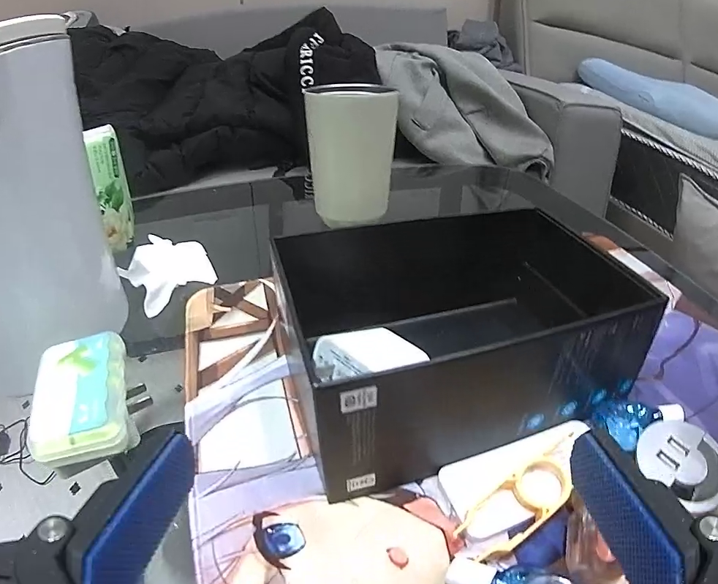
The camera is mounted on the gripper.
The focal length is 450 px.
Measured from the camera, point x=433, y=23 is 125.0 cm away.
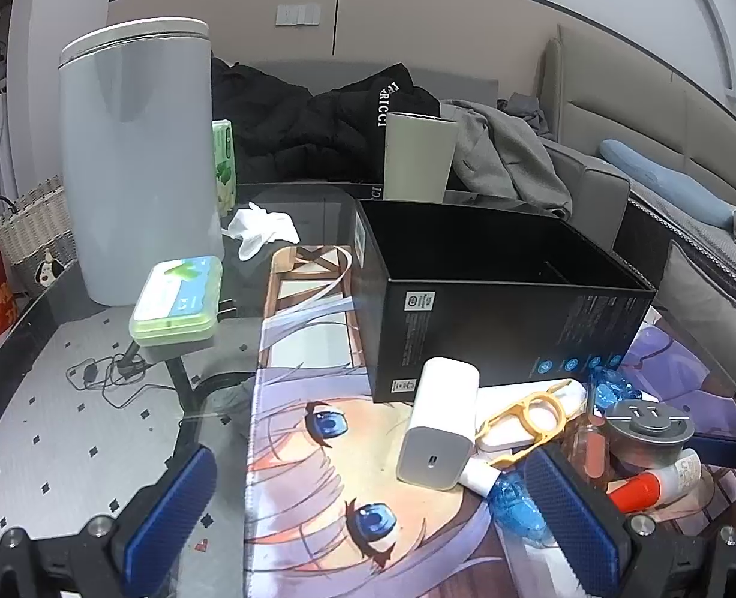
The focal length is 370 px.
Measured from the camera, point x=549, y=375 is 20.1 cm away.
